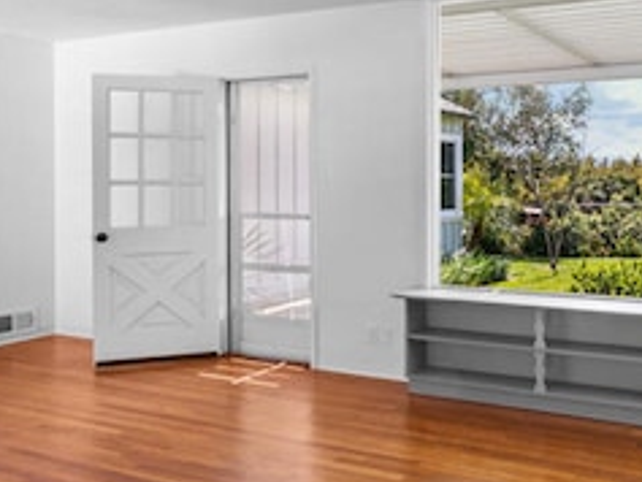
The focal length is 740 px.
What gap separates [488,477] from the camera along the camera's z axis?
3415 mm

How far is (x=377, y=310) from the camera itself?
5272 mm

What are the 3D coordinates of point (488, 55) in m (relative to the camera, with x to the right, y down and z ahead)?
(1.36, -1.50, 5.76)

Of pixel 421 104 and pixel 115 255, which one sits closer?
pixel 421 104

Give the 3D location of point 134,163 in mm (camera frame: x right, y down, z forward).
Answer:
(-1347, -619, 6229)

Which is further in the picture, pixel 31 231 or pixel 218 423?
pixel 31 231

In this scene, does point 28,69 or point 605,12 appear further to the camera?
point 28,69

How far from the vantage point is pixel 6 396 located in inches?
212

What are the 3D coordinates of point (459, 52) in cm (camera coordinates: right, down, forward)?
(109, -147, 563)

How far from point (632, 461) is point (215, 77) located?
4.28 meters

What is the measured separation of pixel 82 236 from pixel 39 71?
1476mm

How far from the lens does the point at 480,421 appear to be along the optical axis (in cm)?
424

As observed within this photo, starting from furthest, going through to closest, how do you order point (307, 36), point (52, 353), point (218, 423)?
point (52, 353)
point (307, 36)
point (218, 423)

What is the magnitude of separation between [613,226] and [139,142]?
12.1 feet

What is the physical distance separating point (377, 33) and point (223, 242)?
7.00 feet

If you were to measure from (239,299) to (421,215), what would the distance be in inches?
76.0

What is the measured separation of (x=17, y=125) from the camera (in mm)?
6984

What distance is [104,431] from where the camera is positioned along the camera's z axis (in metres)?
4.52

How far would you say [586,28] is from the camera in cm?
491

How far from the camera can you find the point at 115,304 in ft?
20.0

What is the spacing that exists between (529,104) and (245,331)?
9.48 feet

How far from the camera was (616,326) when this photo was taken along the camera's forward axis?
4.28 meters

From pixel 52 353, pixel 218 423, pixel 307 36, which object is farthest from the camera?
pixel 52 353
